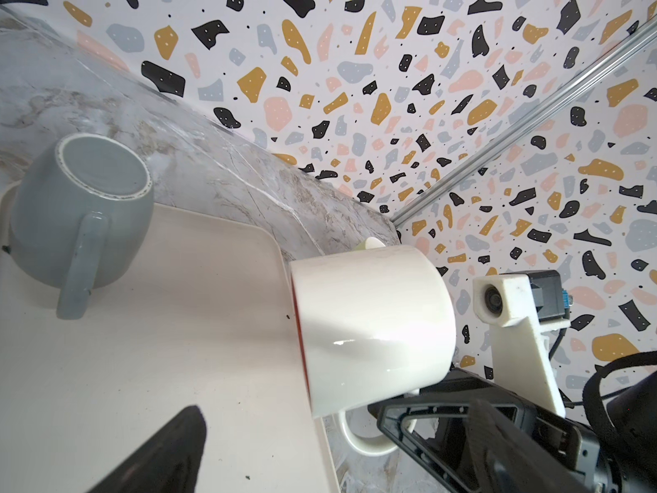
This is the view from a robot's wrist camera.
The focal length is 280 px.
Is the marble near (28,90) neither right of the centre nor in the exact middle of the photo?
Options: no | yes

yes

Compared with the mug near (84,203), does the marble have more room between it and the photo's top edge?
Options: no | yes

no

